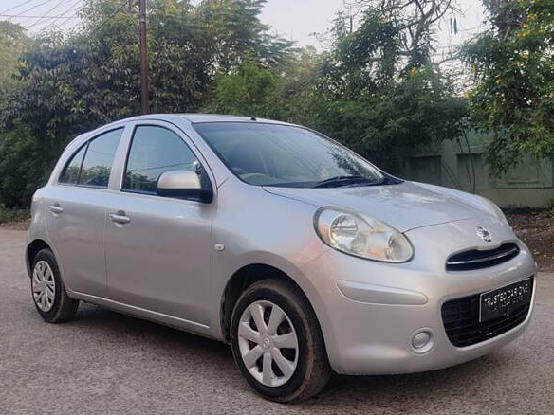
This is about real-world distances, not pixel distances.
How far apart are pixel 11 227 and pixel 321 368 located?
15.9 m

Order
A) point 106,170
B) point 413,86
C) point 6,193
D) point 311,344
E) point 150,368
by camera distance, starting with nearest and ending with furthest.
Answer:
point 311,344
point 150,368
point 106,170
point 413,86
point 6,193

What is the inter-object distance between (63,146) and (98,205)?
48.3ft

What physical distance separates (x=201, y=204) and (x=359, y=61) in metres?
9.81

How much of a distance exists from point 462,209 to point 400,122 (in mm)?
7999

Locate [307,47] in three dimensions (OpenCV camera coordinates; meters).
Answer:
(1.09, -5.64, 22.47)

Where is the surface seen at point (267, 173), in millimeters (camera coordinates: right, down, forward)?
(-65, -219, 4135)

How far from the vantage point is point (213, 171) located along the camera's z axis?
403 cm

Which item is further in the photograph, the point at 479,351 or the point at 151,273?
the point at 151,273

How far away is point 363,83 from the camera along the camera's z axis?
505 inches

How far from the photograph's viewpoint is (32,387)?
391 centimetres

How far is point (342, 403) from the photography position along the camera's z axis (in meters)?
3.55

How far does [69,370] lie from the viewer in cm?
421

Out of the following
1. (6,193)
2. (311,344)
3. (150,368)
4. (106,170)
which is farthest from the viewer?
(6,193)

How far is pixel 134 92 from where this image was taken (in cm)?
1731

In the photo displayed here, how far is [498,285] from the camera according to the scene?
3491mm

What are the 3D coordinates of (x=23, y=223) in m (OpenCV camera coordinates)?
(-7.33, 0.45, 18.35)

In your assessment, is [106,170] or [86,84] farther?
[86,84]

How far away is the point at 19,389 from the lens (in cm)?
387

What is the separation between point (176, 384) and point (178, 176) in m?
1.28

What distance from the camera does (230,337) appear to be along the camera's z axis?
3782mm

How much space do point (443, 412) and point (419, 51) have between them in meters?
11.2

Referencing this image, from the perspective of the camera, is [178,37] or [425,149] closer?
[425,149]
